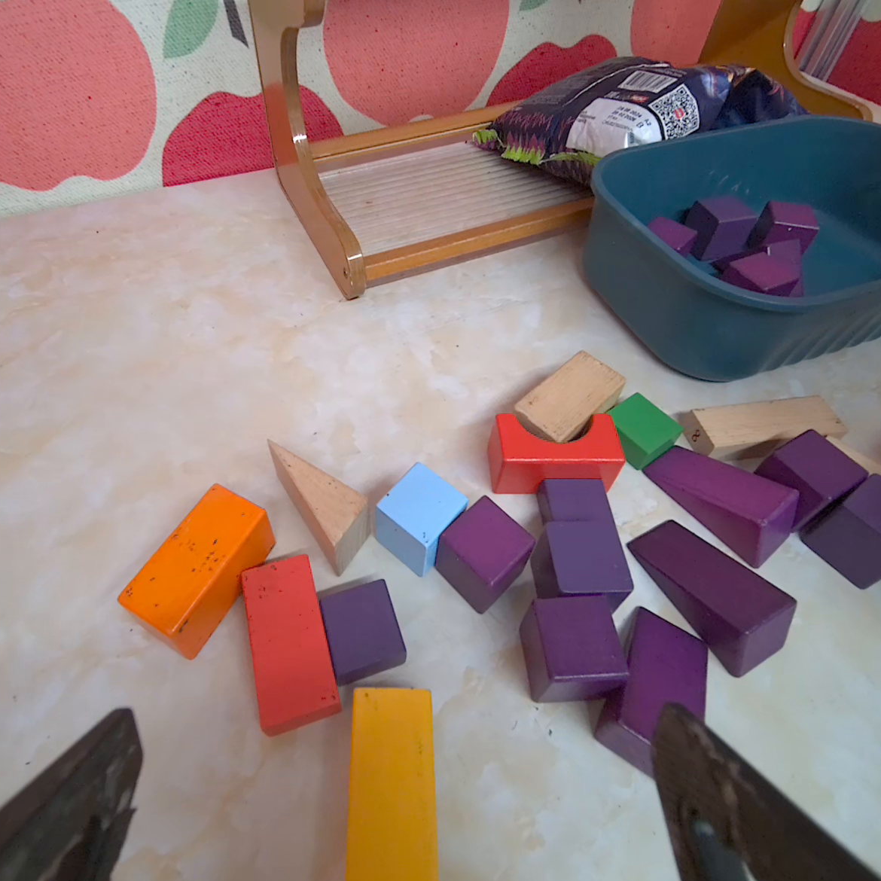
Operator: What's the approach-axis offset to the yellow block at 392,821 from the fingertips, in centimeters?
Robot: 3.2
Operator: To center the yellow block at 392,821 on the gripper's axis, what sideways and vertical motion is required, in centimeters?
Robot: right by 0.1; down by 8.9
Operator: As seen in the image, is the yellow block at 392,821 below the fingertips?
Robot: yes
